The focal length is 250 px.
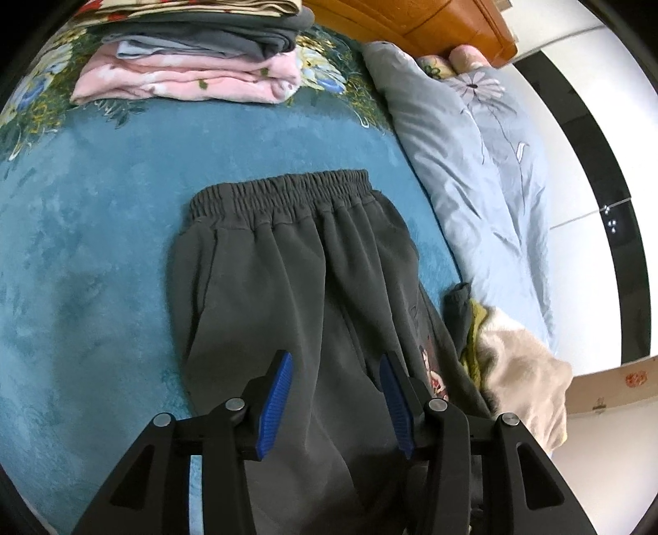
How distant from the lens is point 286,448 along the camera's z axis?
0.503 ft

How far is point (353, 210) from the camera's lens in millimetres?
254

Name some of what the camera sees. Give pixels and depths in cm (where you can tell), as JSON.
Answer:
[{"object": "wooden headboard", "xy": [411, 20]}, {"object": "light blue duvet", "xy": [472, 164], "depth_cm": 40.6}, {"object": "teal blanket", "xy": [103, 246]}, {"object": "beige garment", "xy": [522, 370], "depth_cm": 31.6}, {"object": "printed dark garment", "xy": [432, 370]}]

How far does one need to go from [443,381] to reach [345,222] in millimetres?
255

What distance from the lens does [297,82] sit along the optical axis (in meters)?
0.237

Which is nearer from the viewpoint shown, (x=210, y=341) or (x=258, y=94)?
(x=210, y=341)

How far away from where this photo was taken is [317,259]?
0.210 metres

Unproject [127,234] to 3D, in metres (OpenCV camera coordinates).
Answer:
(-0.162, -0.042, 0.146)

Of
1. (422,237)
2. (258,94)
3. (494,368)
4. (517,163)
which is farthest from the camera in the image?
(517,163)

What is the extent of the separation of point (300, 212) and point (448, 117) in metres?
0.397

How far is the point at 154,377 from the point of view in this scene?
13.9cm

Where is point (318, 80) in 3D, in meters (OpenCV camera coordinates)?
(-0.027, -0.381, 0.347)

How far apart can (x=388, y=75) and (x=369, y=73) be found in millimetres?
114

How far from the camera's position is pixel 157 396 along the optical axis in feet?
0.447

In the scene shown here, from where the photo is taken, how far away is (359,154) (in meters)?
0.343

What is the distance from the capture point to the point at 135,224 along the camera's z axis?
0.152m

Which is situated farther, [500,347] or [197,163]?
[500,347]

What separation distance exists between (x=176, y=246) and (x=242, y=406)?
151mm
